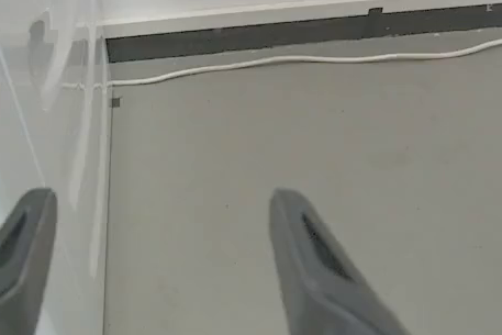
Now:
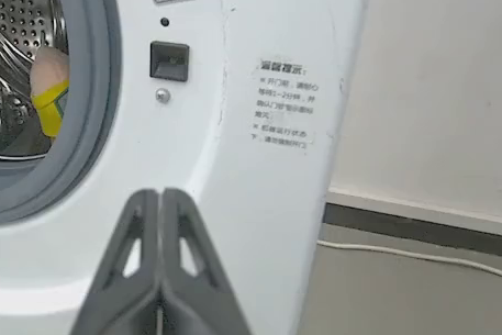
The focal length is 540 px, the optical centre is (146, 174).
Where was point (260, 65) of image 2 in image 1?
out of view
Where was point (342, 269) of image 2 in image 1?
[163, 105]
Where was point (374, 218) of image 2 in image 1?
[183, 39]
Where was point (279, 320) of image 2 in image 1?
out of view
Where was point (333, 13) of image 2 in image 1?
out of view
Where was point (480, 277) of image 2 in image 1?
[298, 69]
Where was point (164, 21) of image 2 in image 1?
out of view
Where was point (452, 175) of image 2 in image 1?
out of view
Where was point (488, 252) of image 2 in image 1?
[302, 41]
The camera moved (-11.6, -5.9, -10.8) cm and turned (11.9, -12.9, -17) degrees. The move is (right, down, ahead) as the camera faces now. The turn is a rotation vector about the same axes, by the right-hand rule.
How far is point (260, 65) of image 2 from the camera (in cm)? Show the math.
In image 1: out of view, so can't triangulate
Depth by eye ≈ 27.1 cm
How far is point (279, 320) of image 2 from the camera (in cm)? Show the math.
In image 1: out of view, so can't triangulate
Depth by eye ≈ 35.4 cm
